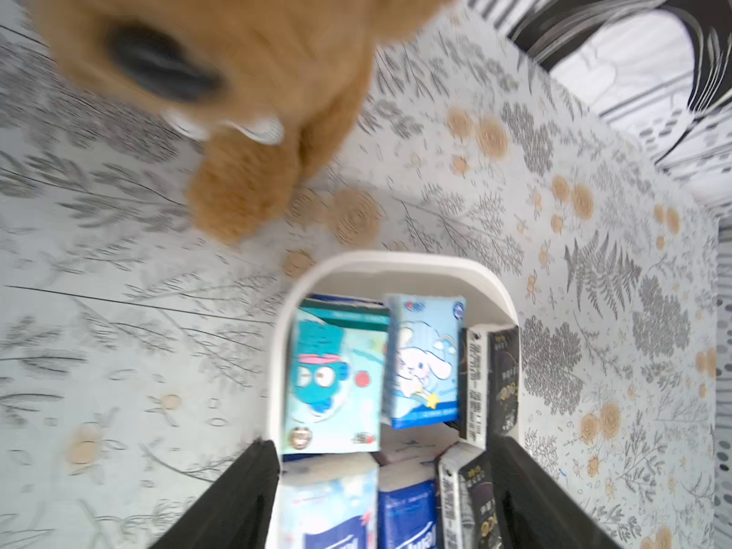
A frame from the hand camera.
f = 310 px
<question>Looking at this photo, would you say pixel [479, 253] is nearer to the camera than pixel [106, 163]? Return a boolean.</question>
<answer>false</answer>
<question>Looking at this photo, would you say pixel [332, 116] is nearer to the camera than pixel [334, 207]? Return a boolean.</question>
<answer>true</answer>
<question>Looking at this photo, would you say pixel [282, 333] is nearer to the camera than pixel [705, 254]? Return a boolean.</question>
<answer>true</answer>
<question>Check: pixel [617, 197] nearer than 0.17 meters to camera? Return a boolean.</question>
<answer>false</answer>
